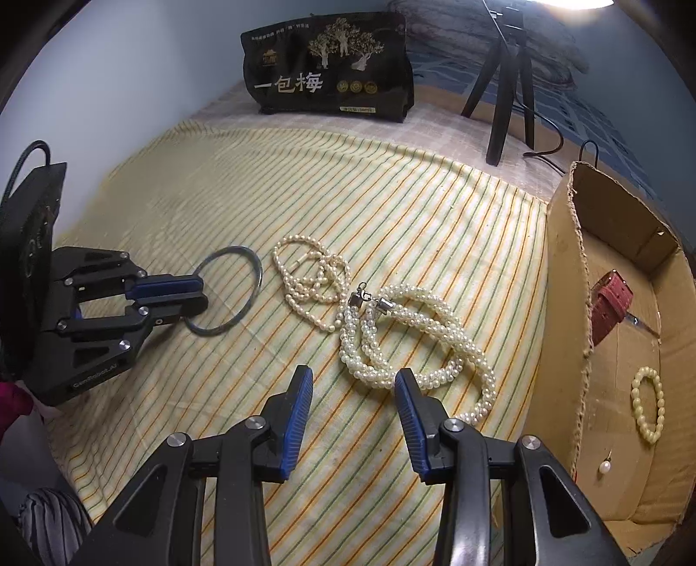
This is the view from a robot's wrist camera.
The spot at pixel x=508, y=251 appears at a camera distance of 6.7 inches.
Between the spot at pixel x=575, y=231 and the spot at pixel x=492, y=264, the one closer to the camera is the spot at pixel x=575, y=231.
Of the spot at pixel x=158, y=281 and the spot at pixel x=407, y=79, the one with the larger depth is the spot at pixel x=407, y=79.
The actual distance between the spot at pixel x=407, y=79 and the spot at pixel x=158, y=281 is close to 13.2 inches.
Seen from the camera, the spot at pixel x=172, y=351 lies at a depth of 6.1 inches.
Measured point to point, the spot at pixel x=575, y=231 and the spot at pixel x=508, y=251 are 2.6 inches apart.
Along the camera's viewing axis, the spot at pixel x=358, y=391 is 5.4 inches out.
